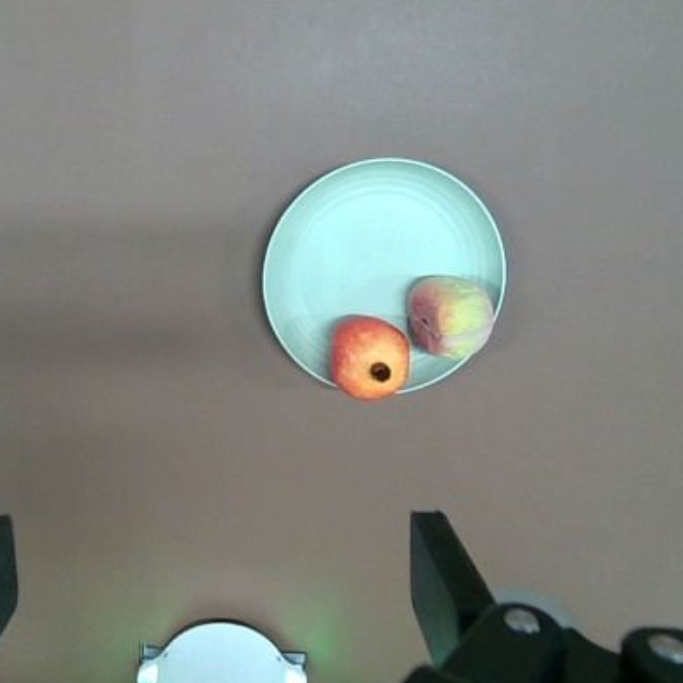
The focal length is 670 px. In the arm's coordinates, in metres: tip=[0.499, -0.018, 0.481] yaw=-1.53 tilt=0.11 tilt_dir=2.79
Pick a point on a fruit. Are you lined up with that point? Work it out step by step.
Fruit: pixel (370, 349)
Where the gripper would land: (261, 235)
Offset right in the picture: about 0.096 m
Offset up in the picture: about -0.093 m
Picture right, in the arm's axes = (cos(yaw), sin(yaw)) = (cos(-1.53), sin(-1.53)) = (0.041, -0.999)
Picture up, in the arm's axes = (-sin(yaw), cos(yaw)) = (0.999, 0.041)
Move = offset right * picture right + offset up * picture up = 0.096 * (0.041, -0.999) + (-0.093) * (0.999, 0.041) = (-0.089, -0.100) m
New position = tip + move = (0.499, -0.018) + (-0.089, -0.100) = (0.410, -0.118) m
Distance to move = sqrt((-0.089)^2 + (-0.100)^2) = 0.134 m
Lined up (within 0.02 m)? 0.134 >= 0.02, so no
